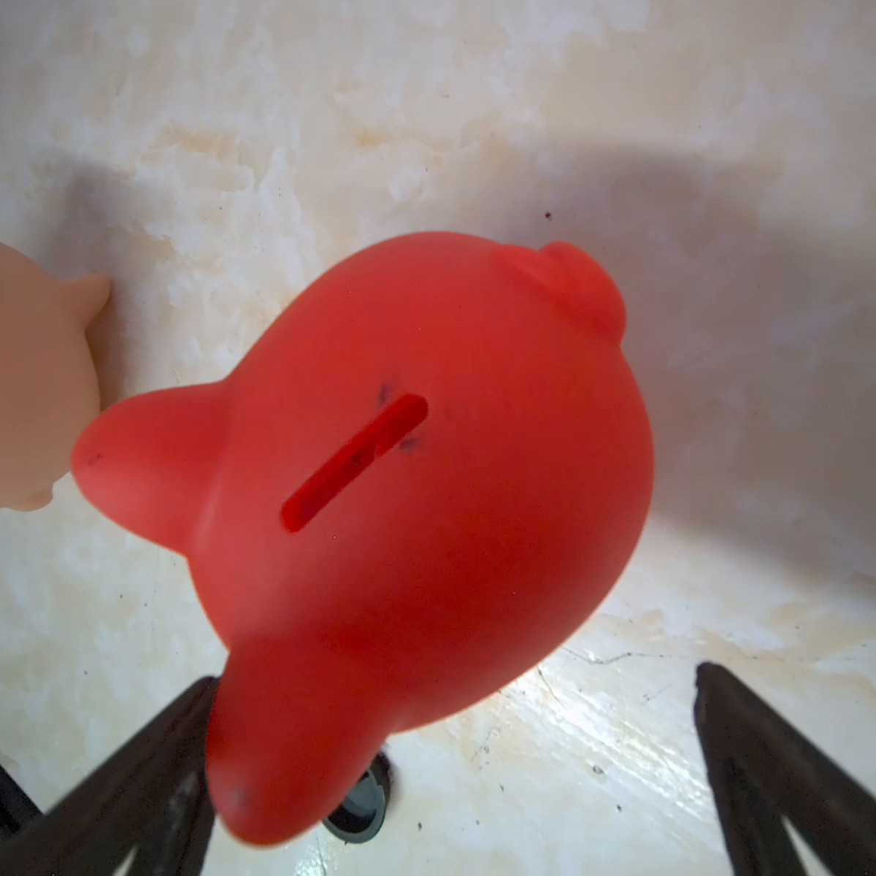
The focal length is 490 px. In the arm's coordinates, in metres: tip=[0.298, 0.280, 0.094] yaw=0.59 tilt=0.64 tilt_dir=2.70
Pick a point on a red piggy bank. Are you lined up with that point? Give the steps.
Red piggy bank: at (394, 494)
Where the gripper would land if lowered straight down: (464, 701)
Error right in the picture ~ -0.006 m
Error up in the picture ~ 0.038 m
Picture right, in the arm's axes = (cos(yaw), sin(yaw)) = (cos(0.59), sin(0.59)) = (0.831, 0.556)
Picture up, in the arm's axes = (-sin(yaw), cos(yaw)) = (-0.556, 0.831)
Move = error right * picture right + error up * picture up = -0.006 * (0.831, 0.556) + 0.038 * (-0.556, 0.831) = (-0.026, 0.028) m
Target = tip + move = (0.298, 0.280) + (-0.026, 0.028) = (0.272, 0.308) m
Length of the move = sqrt((-0.026)**2 + 0.028**2) = 0.038 m
Lined up (within 0.02 m)? 0.038 >= 0.02, so no
